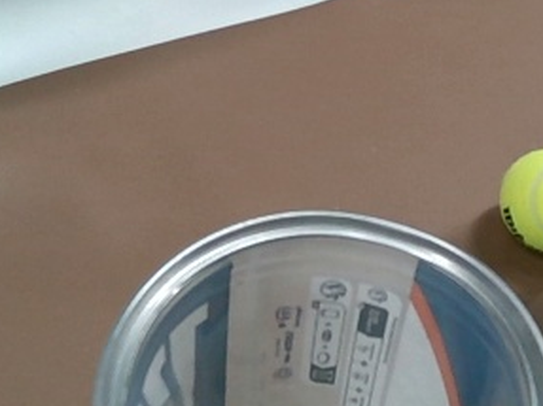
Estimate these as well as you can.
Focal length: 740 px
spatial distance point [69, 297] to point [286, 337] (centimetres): 26.1
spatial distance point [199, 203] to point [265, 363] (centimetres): 29.5
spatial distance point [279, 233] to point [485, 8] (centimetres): 57.1
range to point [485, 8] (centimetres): 65.7
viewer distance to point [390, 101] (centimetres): 54.7
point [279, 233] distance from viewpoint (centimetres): 15.5
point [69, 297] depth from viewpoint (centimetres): 40.2
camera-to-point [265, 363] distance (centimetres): 16.8
